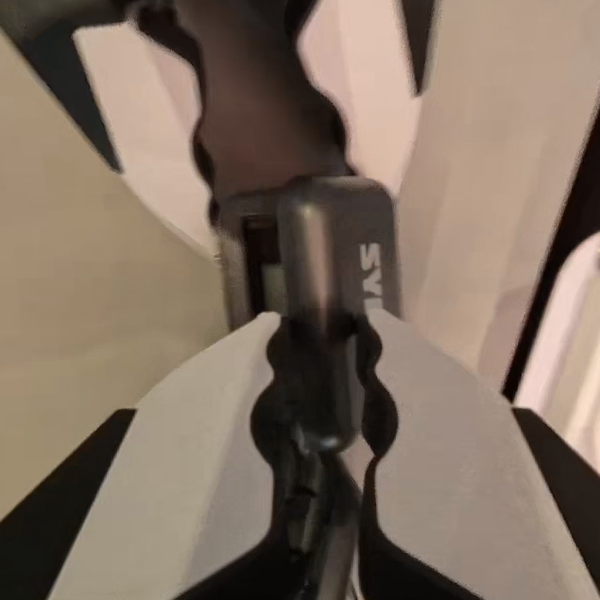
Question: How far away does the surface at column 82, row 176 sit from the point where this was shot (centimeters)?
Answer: 21.5 centimeters.

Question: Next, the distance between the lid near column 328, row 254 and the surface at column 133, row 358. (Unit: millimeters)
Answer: 122 millimeters.

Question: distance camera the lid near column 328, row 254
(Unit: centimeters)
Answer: 13.8 centimeters.

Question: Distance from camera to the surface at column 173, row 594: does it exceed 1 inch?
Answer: Yes.

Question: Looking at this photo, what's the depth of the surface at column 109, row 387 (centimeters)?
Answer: 22.7 centimeters.

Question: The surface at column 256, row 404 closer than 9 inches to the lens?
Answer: Yes.

